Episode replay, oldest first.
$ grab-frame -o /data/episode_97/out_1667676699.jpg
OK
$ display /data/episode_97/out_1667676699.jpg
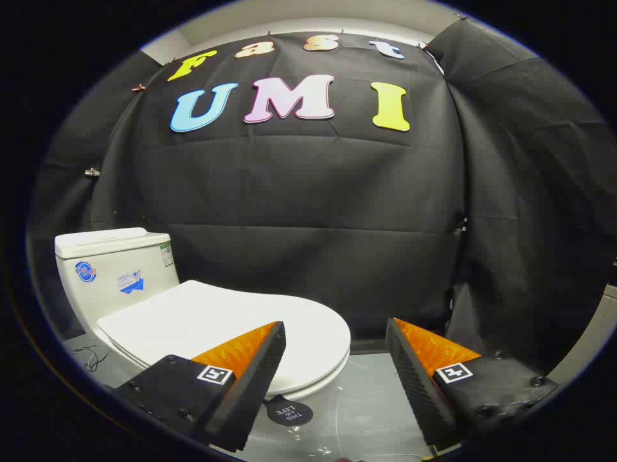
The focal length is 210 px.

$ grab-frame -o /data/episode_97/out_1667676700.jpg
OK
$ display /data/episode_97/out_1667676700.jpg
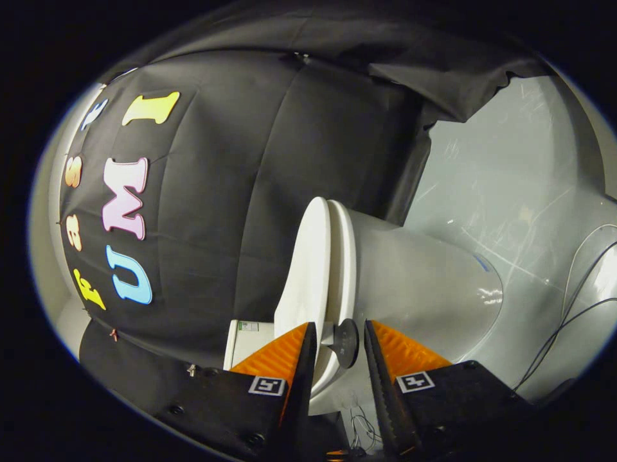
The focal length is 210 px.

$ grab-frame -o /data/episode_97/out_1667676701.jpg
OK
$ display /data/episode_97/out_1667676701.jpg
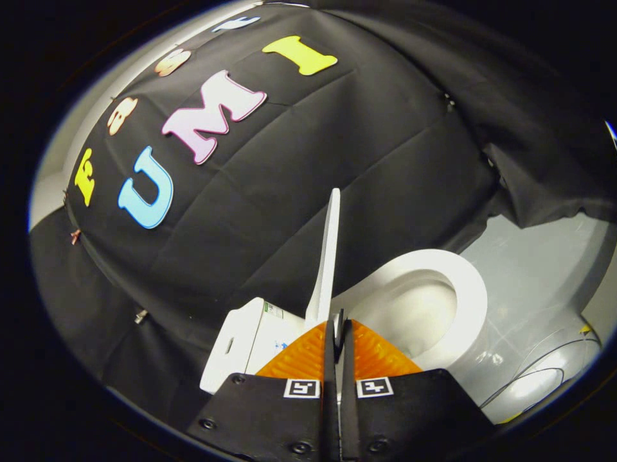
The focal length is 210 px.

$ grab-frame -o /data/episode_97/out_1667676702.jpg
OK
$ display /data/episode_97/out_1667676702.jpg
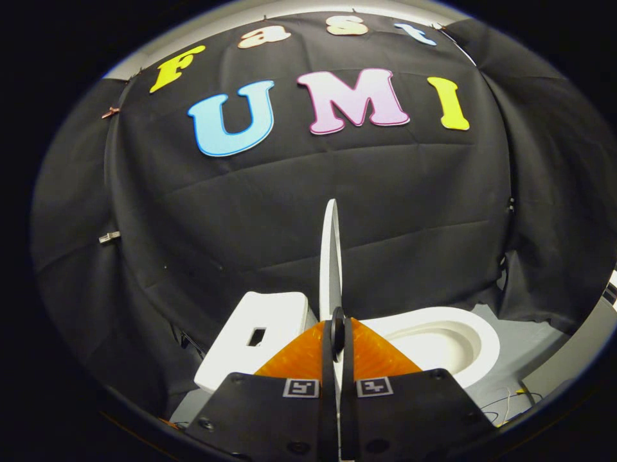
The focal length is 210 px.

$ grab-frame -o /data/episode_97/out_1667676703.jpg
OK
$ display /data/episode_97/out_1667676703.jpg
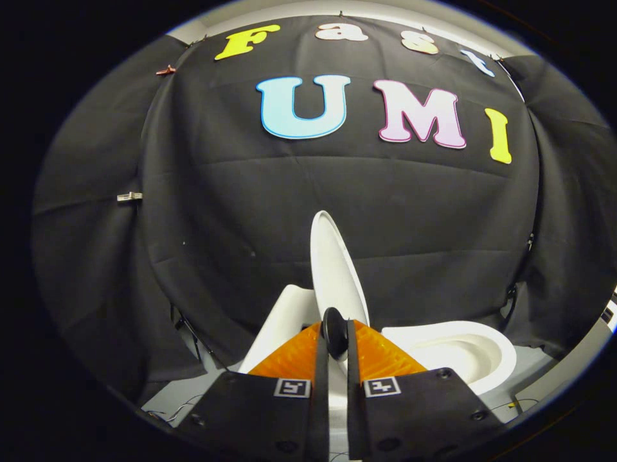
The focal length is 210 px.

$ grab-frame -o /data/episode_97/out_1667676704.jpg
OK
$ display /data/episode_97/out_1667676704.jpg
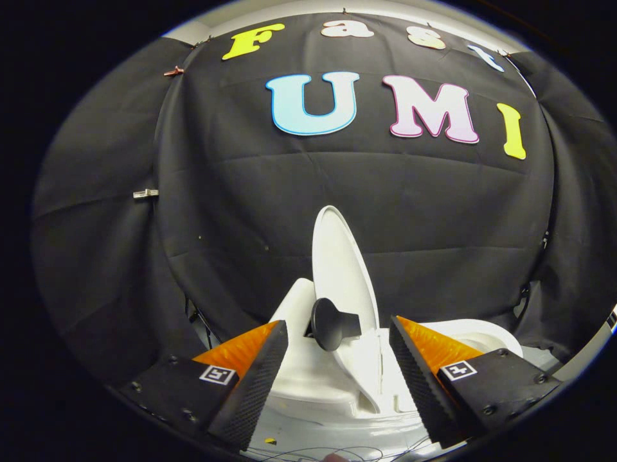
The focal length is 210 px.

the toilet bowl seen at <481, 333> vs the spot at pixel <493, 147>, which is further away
spot at pixel <493, 147>

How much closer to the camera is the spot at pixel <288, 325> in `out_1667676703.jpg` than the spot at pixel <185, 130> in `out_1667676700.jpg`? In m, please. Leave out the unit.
0.222

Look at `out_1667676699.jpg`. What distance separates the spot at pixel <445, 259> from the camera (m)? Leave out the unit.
0.728

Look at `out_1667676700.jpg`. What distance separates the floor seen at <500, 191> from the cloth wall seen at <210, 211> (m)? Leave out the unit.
0.818

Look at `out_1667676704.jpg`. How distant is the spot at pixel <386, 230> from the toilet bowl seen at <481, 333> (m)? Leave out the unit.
0.524

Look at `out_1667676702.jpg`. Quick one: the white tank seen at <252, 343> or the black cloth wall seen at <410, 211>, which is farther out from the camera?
black cloth wall

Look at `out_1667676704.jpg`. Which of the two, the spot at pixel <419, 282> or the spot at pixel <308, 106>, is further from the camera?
spot at pixel <419, 282>

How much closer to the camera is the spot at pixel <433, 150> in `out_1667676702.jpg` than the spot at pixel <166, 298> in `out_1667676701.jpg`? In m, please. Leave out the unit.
0.200

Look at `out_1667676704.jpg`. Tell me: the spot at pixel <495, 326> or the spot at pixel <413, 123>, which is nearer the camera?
spot at pixel <495, 326>

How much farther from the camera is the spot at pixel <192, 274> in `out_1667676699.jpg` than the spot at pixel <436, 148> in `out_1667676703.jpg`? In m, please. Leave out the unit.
0.135

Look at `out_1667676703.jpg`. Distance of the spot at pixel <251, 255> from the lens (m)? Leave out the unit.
0.734

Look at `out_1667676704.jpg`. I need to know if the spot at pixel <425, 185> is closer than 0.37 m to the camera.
no

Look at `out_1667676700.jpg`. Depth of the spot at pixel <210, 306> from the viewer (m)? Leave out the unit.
0.798

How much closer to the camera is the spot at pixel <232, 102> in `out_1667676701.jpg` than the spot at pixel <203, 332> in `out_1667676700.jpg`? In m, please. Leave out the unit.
0.275

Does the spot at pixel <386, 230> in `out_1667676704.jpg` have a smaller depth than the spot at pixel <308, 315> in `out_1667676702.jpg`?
no

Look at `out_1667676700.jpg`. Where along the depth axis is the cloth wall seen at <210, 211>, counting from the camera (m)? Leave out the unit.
0.682

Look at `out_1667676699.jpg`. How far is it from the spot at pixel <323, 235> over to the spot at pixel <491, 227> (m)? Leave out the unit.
0.647

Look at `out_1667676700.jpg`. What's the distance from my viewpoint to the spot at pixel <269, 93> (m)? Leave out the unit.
0.566

